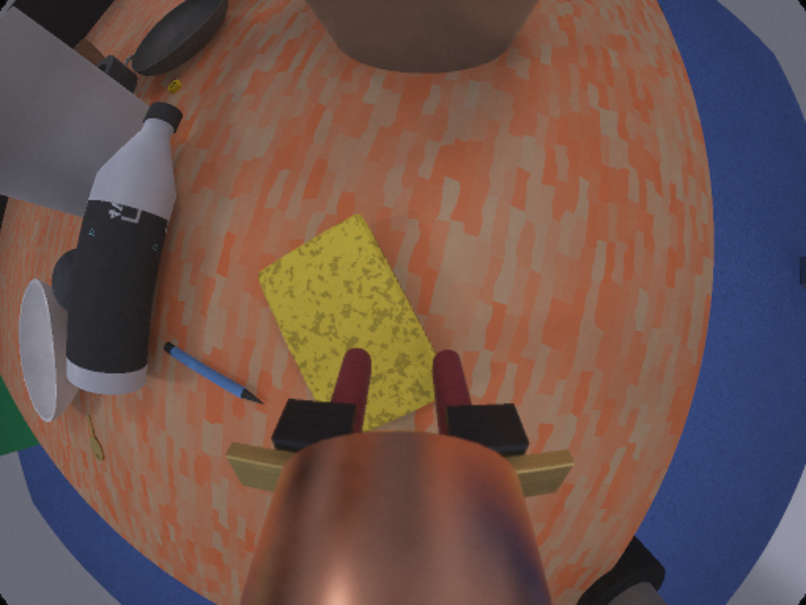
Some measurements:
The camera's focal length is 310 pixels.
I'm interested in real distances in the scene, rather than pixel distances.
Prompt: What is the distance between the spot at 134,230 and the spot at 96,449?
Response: 26.0 cm

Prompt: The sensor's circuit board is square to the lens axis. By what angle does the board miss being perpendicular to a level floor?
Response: 85°

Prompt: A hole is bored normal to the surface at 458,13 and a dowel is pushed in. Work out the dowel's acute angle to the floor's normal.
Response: 81°

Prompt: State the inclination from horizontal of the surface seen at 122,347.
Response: 77°

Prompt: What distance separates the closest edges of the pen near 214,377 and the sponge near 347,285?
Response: 4.2 cm

